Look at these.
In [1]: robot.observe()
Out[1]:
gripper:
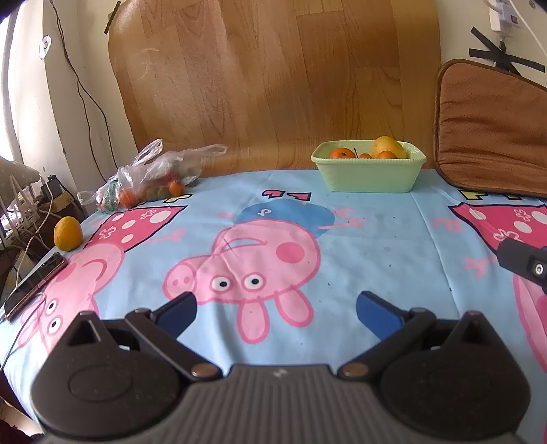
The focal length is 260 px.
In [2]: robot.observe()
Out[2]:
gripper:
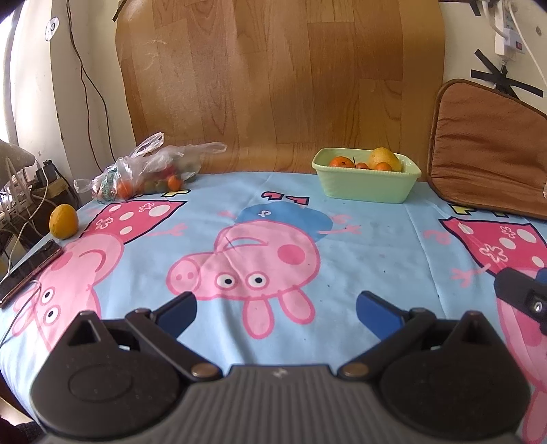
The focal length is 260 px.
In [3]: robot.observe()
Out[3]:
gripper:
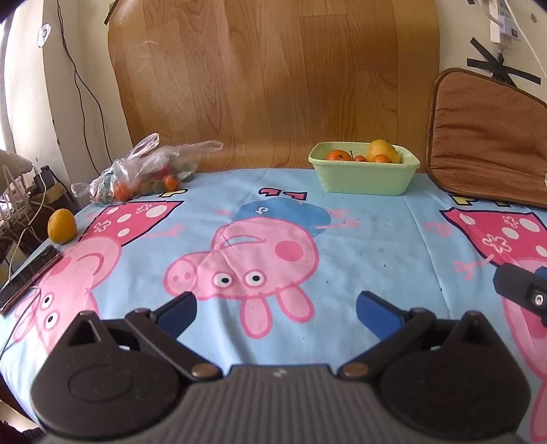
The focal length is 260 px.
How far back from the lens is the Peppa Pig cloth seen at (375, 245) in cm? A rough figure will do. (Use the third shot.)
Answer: 26 centimetres
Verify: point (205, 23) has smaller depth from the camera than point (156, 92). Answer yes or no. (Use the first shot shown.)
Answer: Yes
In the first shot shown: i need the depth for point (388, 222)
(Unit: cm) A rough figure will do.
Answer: 27 centimetres
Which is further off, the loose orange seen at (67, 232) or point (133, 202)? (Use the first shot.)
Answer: Point (133, 202)
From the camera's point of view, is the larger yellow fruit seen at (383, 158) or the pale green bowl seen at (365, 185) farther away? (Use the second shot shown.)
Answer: The larger yellow fruit
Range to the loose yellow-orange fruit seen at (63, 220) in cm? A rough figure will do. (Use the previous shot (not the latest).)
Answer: 33 centimetres
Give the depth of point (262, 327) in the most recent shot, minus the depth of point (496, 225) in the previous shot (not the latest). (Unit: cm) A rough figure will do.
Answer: -9 centimetres
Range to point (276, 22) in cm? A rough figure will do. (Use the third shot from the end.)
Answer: 36 centimetres
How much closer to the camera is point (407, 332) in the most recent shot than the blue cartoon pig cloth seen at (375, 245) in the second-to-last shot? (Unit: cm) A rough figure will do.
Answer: 20 centimetres
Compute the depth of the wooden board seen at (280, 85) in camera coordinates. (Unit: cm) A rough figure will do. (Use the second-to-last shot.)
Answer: 45 centimetres
